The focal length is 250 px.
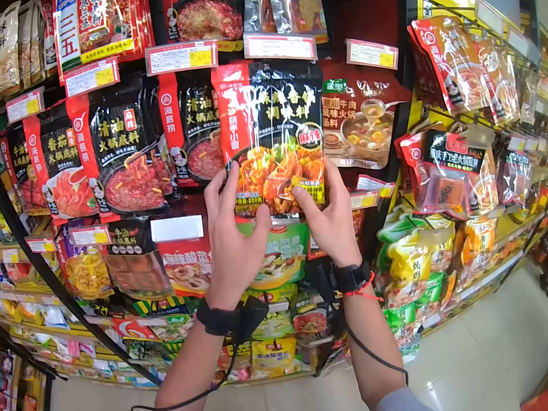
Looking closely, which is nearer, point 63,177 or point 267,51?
point 267,51

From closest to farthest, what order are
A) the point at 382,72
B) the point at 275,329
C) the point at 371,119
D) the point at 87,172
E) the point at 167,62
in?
the point at 167,62 < the point at 87,172 < the point at 382,72 < the point at 371,119 < the point at 275,329

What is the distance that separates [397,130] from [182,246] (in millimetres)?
505

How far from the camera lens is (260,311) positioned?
1.011 ft

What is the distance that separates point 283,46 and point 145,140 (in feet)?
0.80

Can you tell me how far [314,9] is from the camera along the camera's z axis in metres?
0.33

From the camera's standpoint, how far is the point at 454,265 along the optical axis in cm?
60.1

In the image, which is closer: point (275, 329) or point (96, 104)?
point (96, 104)

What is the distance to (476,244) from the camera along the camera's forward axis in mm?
526

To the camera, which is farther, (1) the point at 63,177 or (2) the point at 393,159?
(2) the point at 393,159

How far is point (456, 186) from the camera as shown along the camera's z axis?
395 millimetres

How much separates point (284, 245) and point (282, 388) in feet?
3.42

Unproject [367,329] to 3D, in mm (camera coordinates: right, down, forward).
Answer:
(130, 172, 305)

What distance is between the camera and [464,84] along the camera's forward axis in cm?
28.6

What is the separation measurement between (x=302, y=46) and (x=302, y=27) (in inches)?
2.06

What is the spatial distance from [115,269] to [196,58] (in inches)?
21.32

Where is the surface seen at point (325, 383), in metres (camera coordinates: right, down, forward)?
(0.276, 0.950, 1.091)

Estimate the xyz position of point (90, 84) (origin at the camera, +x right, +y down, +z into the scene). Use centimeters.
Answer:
(-25.4, -16.7, 25.3)

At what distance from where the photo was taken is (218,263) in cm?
28.7

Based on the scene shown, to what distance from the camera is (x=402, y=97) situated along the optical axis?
39.8 cm

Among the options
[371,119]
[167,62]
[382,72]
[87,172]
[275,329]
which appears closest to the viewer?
[167,62]

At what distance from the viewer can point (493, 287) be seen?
119.7 centimetres

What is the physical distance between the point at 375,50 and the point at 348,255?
0.31 m
